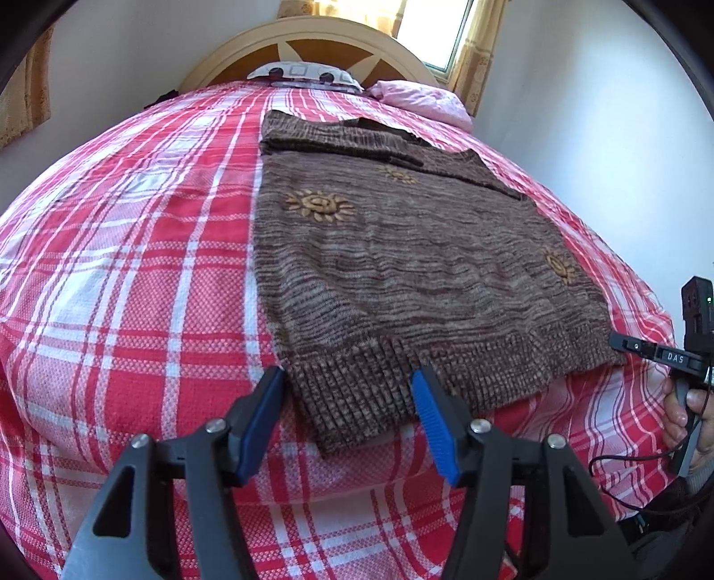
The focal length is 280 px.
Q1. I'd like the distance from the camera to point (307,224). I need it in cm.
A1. The depth is 18.5 centimeters.

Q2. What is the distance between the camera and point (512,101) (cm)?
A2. It's 153.7 centimeters away.

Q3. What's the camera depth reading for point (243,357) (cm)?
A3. Maybe 11.9 centimeters.

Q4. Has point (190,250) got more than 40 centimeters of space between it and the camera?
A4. No.

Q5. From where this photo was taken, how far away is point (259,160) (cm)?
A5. 27.4 centimeters, roughly.

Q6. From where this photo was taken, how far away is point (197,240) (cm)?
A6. It's 15.8 centimeters away.

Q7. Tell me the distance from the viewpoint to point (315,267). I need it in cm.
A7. Roughly 15.2 centimeters.

